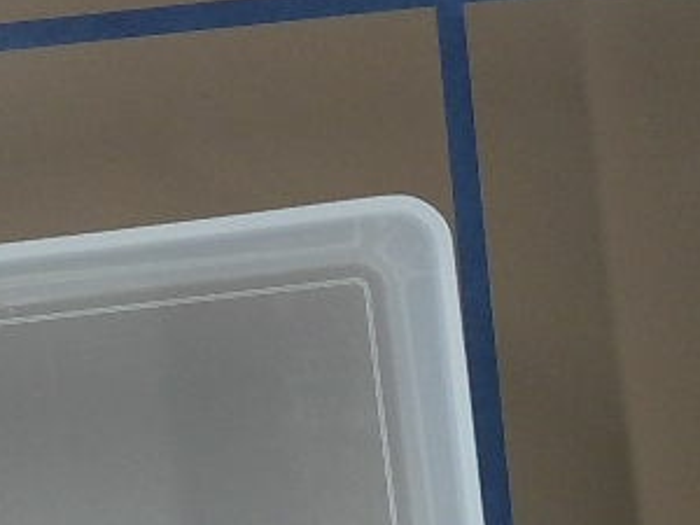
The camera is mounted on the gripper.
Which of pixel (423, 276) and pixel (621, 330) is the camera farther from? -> Pixel (621, 330)
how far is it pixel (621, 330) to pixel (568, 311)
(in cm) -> 2.0 centimeters
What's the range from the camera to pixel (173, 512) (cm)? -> 37.8 centimeters
